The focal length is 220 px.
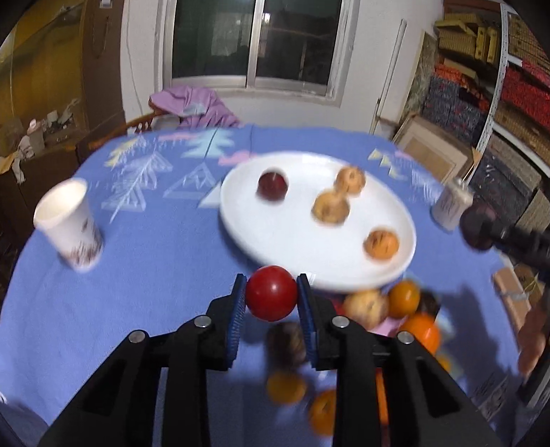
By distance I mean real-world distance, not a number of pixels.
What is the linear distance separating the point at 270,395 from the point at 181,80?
5.071 ft

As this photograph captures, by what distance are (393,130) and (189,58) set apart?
1.522 metres

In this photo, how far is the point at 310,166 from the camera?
35.4 cm

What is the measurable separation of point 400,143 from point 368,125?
0.878 feet

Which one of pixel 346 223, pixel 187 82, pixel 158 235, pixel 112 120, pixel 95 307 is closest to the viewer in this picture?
pixel 95 307

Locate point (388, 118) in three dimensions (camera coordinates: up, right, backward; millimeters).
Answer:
(772, 840, -1311)

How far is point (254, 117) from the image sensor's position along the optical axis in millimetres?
1251

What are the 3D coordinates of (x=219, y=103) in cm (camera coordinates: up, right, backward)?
(57.3, -26.2, -90.1)

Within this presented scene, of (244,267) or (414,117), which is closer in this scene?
(244,267)

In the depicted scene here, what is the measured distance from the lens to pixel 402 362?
2.03 inches

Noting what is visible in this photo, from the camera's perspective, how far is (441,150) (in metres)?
0.980

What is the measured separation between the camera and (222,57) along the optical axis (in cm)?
105.0

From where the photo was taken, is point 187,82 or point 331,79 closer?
point 187,82

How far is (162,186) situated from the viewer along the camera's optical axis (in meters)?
0.304

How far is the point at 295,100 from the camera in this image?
3.976ft

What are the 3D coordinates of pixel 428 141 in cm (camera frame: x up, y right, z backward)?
(53.0, 98.8, -107.1)

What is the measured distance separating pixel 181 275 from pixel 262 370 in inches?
4.70

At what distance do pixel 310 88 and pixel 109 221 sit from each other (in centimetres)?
144.9

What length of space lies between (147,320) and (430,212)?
1.599 ft

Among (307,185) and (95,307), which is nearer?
(95,307)

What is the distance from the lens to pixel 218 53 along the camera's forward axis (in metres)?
1.028

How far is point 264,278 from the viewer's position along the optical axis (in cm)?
10.9

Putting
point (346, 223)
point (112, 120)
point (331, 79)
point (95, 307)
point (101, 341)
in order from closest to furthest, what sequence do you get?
point (101, 341), point (95, 307), point (346, 223), point (112, 120), point (331, 79)
